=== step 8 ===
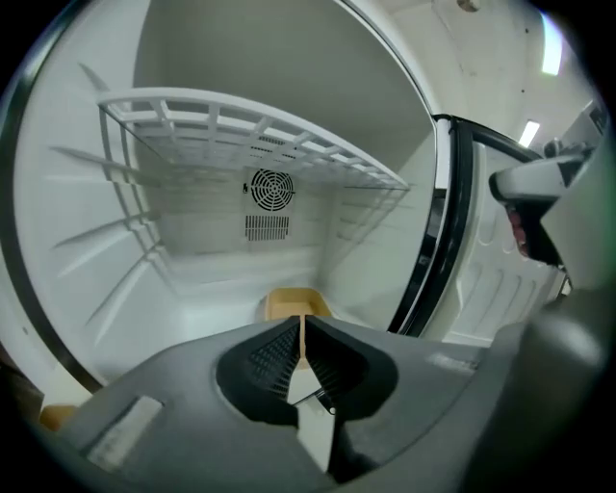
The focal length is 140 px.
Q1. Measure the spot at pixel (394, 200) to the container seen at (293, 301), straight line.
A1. 11.6 inches.

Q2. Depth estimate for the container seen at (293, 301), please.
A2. 12.3 inches.

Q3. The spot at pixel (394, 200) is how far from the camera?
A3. 9.5 inches.

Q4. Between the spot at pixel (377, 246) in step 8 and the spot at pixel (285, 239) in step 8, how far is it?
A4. 7.5 inches.

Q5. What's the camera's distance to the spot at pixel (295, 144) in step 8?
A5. 4.6 inches.

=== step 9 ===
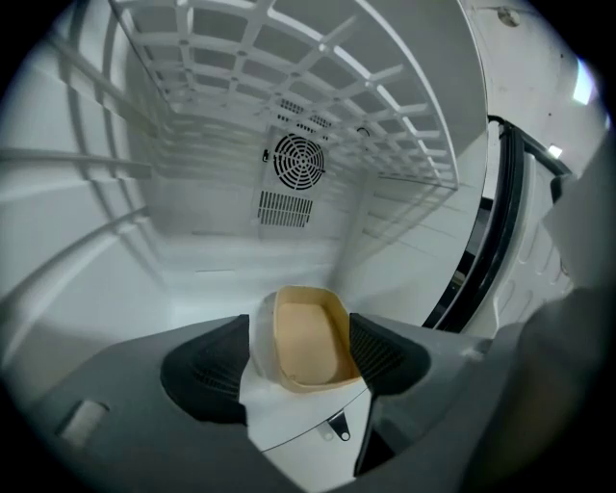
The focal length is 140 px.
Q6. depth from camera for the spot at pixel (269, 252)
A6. 9.0 inches.

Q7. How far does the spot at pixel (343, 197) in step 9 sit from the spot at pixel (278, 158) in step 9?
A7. 5.6 inches.

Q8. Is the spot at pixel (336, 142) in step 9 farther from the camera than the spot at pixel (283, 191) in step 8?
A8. No.

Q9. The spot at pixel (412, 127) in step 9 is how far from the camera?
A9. 3.4 inches.

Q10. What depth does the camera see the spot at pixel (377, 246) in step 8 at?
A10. 10.9 inches.

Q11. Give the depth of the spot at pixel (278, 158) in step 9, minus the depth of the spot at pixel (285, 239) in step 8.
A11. -5.0 inches.

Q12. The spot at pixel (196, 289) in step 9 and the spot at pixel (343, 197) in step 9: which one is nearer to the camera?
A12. The spot at pixel (196, 289) in step 9.

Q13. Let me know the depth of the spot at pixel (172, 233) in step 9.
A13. 5.7 inches.

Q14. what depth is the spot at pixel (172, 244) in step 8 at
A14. 7.1 inches.

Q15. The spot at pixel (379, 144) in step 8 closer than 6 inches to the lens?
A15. No.

